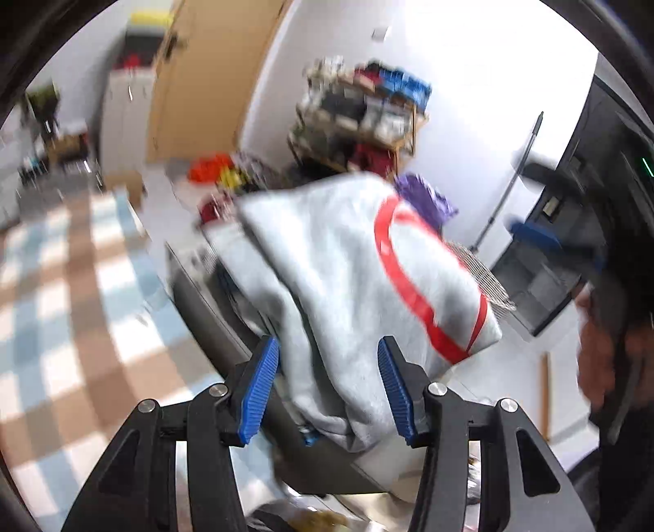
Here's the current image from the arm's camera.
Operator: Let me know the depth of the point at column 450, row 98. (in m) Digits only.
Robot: 0.9
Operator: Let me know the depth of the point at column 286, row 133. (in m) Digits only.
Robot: 1.6
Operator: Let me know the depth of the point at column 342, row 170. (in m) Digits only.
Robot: 1.3
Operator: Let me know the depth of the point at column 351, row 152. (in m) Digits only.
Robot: 1.2
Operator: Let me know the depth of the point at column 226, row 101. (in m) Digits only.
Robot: 1.3
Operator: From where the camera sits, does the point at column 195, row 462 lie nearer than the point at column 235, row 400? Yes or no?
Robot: Yes.
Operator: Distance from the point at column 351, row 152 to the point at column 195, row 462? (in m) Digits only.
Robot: 1.4
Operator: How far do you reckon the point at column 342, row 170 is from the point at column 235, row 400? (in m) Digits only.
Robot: 1.4
